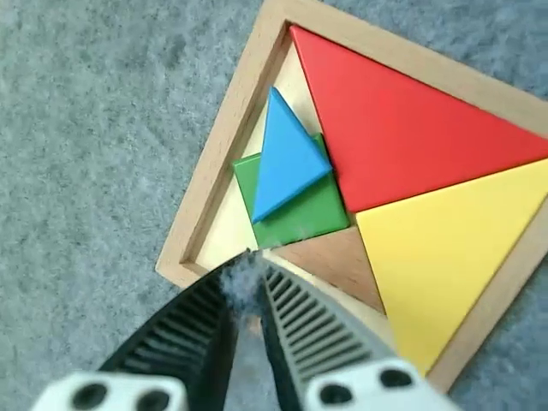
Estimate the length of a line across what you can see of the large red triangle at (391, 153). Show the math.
True size ≈ 4.4 cm
Opposite edges: (367, 208), (423, 84)
Apparent size = √((423 − 367)² + (208 − 84)²) = 136 px
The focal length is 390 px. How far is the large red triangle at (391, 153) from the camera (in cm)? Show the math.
Depth = focal length × true size ÷ apparent size = 390 × 4.4 ÷ 136 = 12.6 cm
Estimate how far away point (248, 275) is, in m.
0.115
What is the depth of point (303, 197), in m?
0.138
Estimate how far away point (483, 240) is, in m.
0.126
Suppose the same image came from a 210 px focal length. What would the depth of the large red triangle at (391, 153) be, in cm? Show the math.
Depth = focal length × true size ÷ apparent size = 210 × 4.4 ÷ 136 = 6.8 cm
